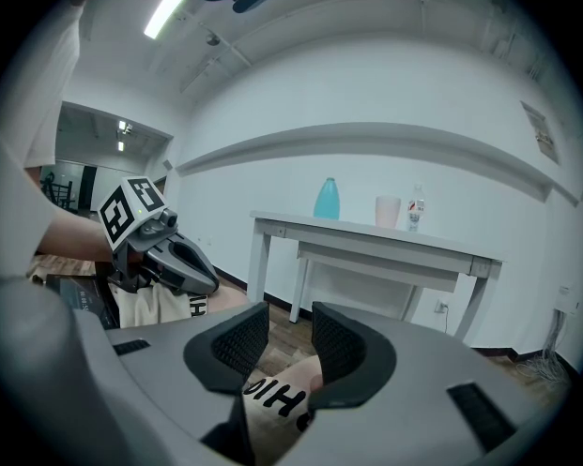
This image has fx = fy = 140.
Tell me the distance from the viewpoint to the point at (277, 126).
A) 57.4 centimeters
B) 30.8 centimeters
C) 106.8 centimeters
C
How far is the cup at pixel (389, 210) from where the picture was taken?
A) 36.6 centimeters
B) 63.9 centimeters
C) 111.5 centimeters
A
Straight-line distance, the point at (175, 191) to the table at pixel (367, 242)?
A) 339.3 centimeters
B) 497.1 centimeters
A
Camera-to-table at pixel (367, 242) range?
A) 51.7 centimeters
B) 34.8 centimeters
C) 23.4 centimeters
B
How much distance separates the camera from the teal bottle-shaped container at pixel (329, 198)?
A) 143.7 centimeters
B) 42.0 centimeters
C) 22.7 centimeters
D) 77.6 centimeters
B
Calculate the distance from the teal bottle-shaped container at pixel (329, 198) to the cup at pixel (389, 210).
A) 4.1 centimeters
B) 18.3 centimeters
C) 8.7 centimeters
B
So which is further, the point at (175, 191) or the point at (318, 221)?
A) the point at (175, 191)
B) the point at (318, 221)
A
